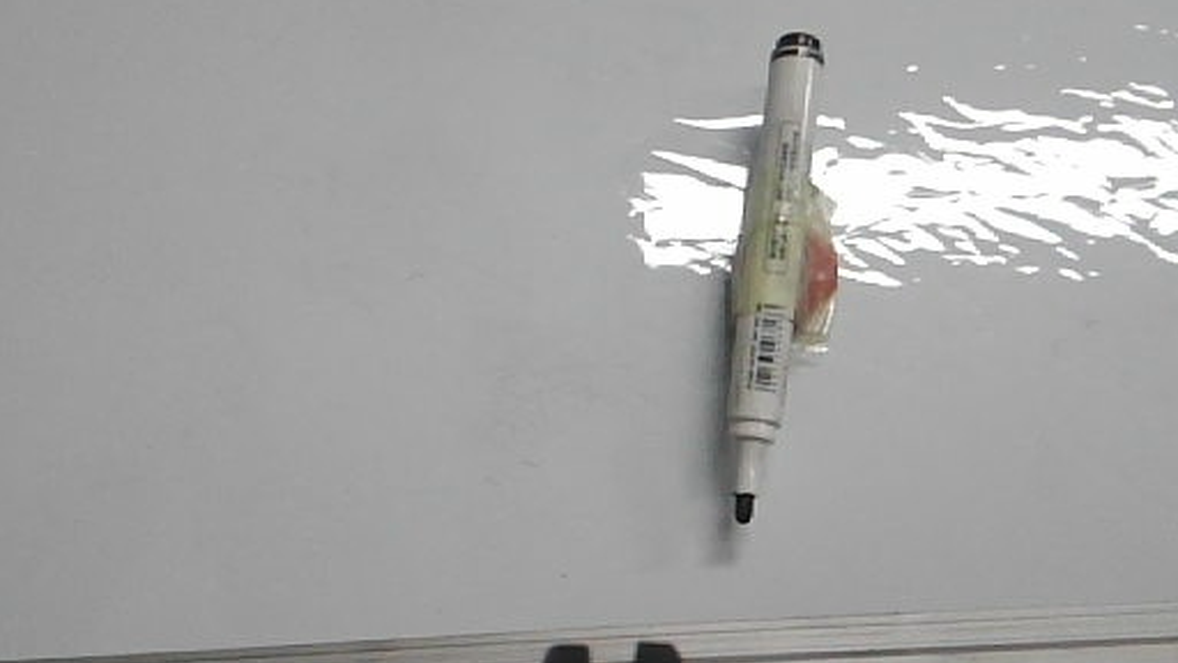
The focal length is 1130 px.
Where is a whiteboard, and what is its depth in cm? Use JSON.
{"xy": [297, 219], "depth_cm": 33.2}
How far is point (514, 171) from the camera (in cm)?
33.8
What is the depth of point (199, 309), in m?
0.32
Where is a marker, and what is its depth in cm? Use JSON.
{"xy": [774, 219], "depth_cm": 31.0}
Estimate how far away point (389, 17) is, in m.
0.35
